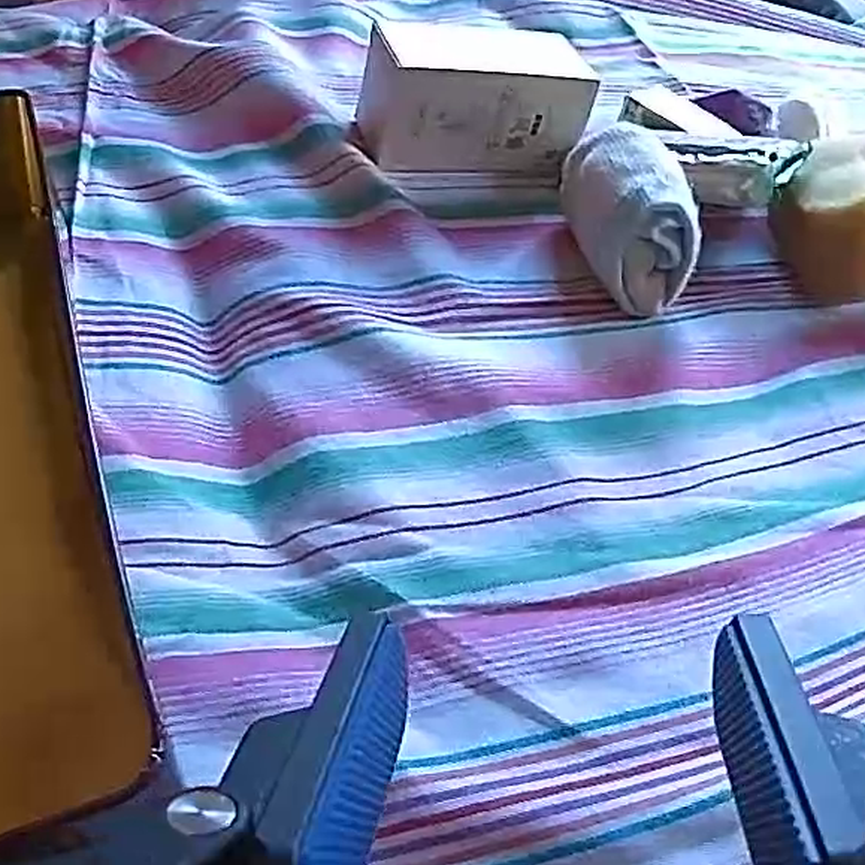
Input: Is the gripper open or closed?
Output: Open
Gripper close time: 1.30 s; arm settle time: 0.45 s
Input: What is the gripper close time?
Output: 1.30 s
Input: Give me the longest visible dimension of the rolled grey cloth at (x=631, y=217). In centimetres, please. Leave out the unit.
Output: 7.8
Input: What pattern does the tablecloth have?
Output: It has stripes in pink, green, white and other colours.
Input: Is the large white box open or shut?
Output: Shut
